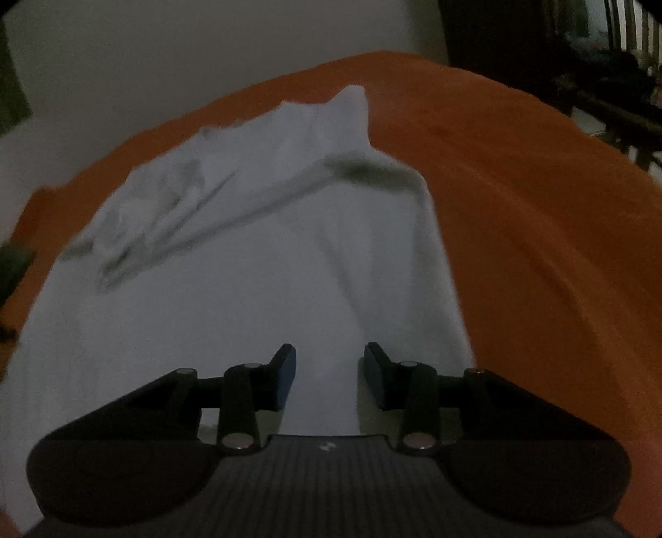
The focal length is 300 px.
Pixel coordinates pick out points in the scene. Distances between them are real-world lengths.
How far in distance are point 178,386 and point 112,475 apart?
44 millimetres

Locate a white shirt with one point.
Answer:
(232, 265)

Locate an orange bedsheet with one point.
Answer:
[517,215]

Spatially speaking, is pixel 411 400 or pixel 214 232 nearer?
pixel 411 400

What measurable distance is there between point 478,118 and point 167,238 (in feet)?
1.363

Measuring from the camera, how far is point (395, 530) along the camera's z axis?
33 millimetres

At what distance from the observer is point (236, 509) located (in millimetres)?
36

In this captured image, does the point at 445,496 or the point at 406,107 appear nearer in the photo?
the point at 445,496

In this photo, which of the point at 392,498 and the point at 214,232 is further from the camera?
the point at 214,232

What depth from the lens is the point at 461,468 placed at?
0.144 feet

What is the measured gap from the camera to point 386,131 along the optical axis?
35.9 centimetres

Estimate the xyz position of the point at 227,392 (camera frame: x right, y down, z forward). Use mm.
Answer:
(-28, 32, 78)

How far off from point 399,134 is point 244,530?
39.8 centimetres

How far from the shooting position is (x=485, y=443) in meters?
0.049

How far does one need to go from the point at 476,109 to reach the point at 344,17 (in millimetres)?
783

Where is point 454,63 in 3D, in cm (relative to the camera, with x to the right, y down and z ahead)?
(48.8, -82.7, 88.3)

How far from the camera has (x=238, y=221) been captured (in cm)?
28.2

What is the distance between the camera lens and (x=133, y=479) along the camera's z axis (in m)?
0.037

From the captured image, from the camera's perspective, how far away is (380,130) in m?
0.366
